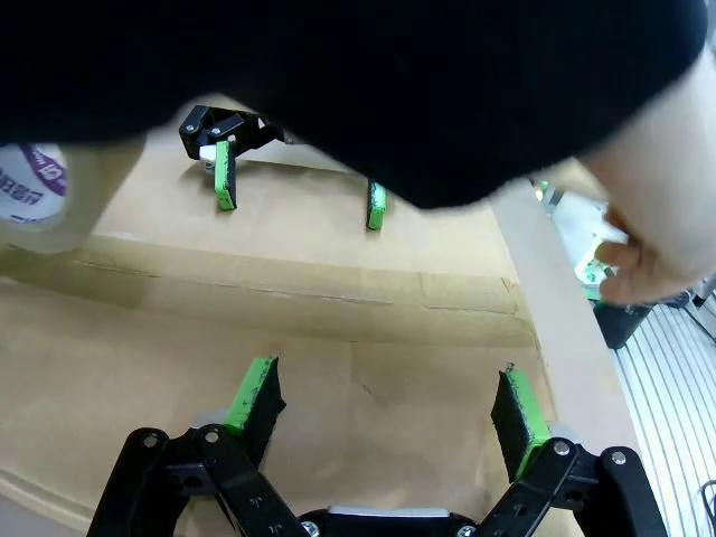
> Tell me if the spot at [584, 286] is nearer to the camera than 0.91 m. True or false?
true
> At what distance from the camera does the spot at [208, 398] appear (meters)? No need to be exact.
0.14 m
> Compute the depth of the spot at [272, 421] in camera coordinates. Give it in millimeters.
123 mm
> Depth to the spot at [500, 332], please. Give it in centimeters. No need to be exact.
19 cm
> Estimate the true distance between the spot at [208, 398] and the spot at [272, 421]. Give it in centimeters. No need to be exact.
3 cm
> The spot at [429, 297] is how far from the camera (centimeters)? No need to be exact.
20 cm
